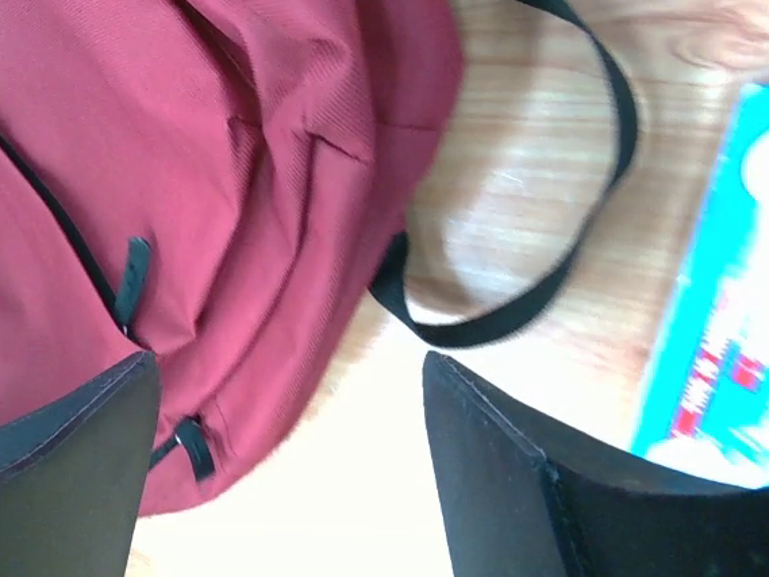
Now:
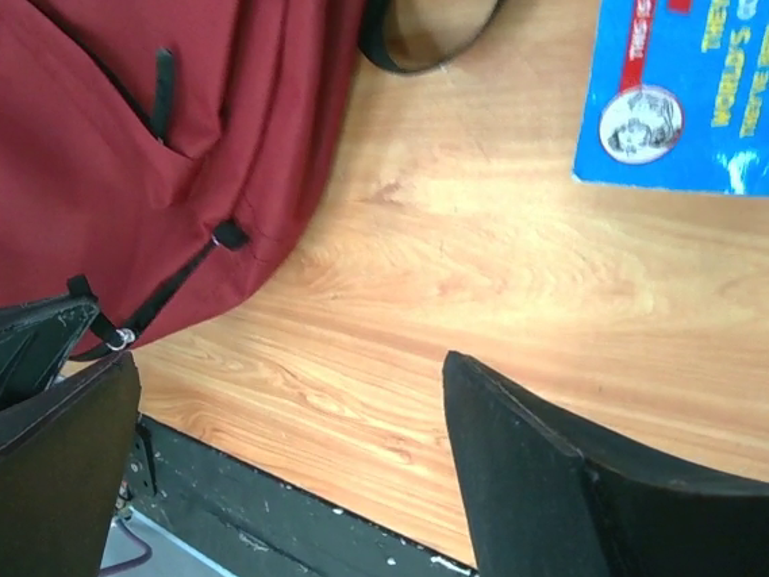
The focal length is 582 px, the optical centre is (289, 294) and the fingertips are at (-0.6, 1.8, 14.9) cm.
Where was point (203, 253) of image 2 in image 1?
[164, 449]
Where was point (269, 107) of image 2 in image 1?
[258, 334]
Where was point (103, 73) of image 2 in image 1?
[63, 232]
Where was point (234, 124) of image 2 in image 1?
[211, 333]
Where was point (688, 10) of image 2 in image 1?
[754, 387]
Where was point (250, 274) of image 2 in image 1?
[216, 481]
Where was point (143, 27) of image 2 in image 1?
[118, 197]
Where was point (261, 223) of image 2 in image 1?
[234, 442]
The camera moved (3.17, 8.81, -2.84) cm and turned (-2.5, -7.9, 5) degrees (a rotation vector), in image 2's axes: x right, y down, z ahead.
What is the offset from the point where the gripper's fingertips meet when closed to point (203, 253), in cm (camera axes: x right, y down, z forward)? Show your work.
Same point in image 1: (164, 449)
Lens distortion: small
With the camera's turn undone = (164, 449) rotated by (2.5, 7.9, -5) degrees = (259, 426)
Disparity in y = 426 - 253 = 173 px
Pixels from centre = 426 - 294 = 132 px
Depth = (focal length * move down - pixels from centre * move ahead) / disparity = (582 * 8.81 - 132 * (-2.84)) / 173 = (5127.42 - (-374.88)) / 173 = 5502.3 / 173 = 31.8 cm
Right of the camera = (x - centre x) * depth / focal length = (203 - 289) * 31.8 / 582 = -4.7 cm
Down from the camera = (y - centre y) * depth / focal length = (253 - 294) * 31.8 / 582 = -2.2 cm
Offset = (right, down, depth) - fingertips = (-4.7, -2.2, 31.8) - (-0.6, 1.8, 14.9) = (-4.1, -4.0, 16.9) cm
Would closing now pinch that exact spot? no
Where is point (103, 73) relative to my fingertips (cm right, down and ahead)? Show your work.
Same point in image 1: (63, 232)
Lens distortion: small
With the camera's turn undone = (63, 232) rotated by (2.5, 7.9, -5) degrees = (145, 225)
Disparity in y = 225 - 73 = 152 px
Pixels from centre = 225 - 294 = -69 px
Depth = (focal length * move down - pixels from centre * move ahead) / disparity = (582 * 8.81 - (-69) * (-2.84)) / 152 = (5127.42 - 195.96) / 152 = 4931.46 / 152 = 32.4 cm
Right of the camera ≈ -10.5 cm
Down from the camera ≈ -12.4 cm
Offset = (right, down, depth) - fingertips = (-10.5, -12.4, 32.4) - (-0.6, 1.8, 14.9) = (-9.9, -14.2, 17.5) cm
Would closing now pinch that exact spot? no
